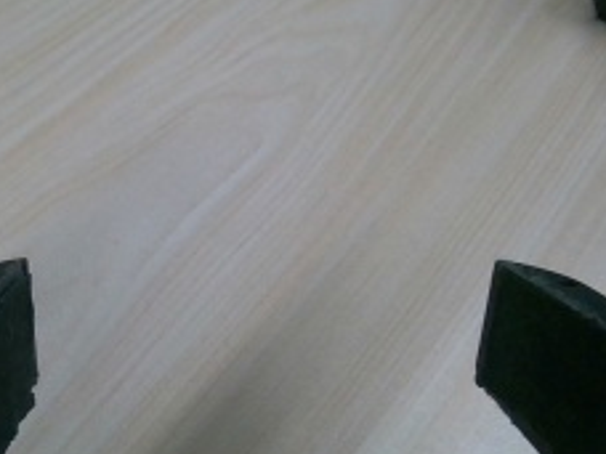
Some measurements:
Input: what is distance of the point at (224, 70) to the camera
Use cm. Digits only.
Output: 21.3
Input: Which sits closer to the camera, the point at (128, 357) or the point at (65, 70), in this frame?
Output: point at (128, 357)
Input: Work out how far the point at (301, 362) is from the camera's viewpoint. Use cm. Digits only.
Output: 16.9
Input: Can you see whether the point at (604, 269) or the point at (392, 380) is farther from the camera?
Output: point at (604, 269)
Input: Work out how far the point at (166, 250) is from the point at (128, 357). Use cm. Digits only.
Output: 3.5
